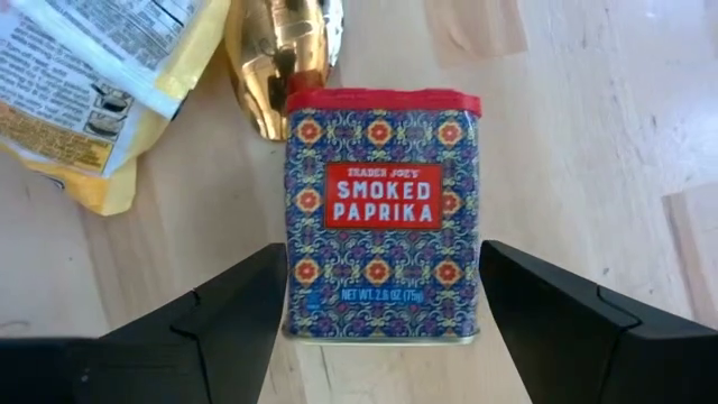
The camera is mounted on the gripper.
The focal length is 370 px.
**Question:** Relative to where the hand is now, is the red lid @ (328, 99) left or right? Use a full sentence.
**Answer:** The side of the gripper that the red lid @ (328, 99) is on is the left.

**Question:** Is 60 millimeters more than the distance from the fingertips to the smoked paprika tin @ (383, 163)? Yes or no?
**Answer:** Yes.

**Question:** What vertical offset, in the gripper frame, lies between the red lid @ (328, 99) and the gripper's approach axis? Use a full sentence.
**Answer:** Seen from the wrist camera, the red lid @ (328, 99) sits off the gripper axis vertically, at 45 millimeters up.

**Question:** Please estimate how far the red lid @ (328, 99) lies ahead of the gripper tips along its pointing axis. Use a full sentence.
**Answer:** The along-axis distance from the fingertips to the red lid @ (328, 99) works out to 21 millimeters.

